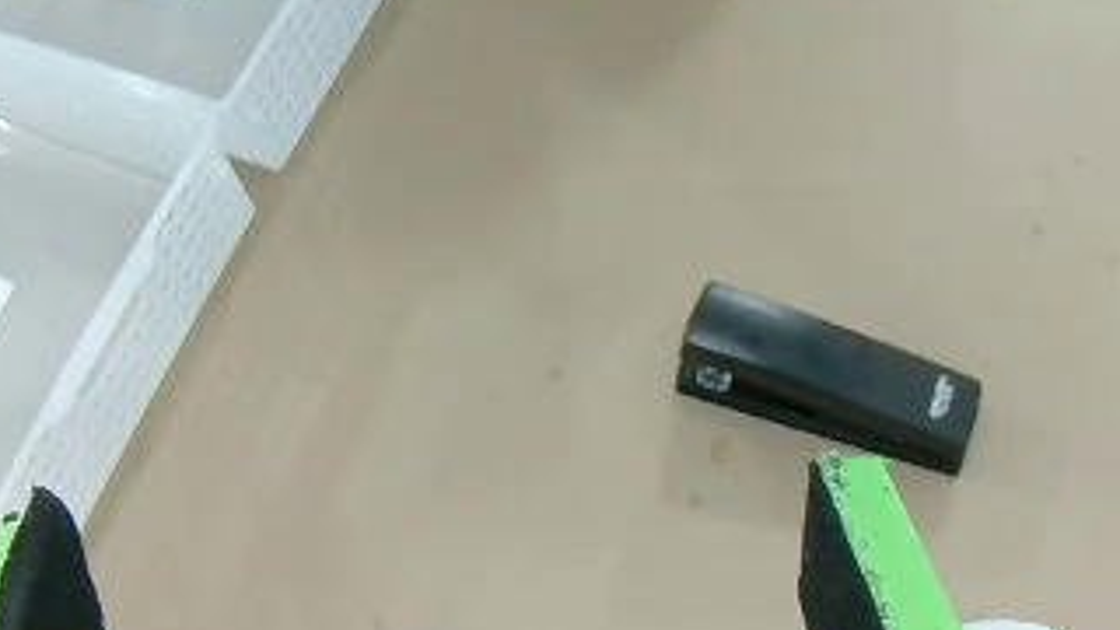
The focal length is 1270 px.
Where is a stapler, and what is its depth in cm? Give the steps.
Position in the image: (834, 376)
Edges: (683, 332), (972, 429)
Apparent size = √((972 - 683)² + (429 - 332)²) = 305 px
Physical size ≈ 11.3 cm
Distance = focal length · physical size / apparent size = 1270 · 11.3 / 305 = 47.1 cm
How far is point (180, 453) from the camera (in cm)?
53.8
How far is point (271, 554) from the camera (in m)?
0.509
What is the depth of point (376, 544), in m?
0.503
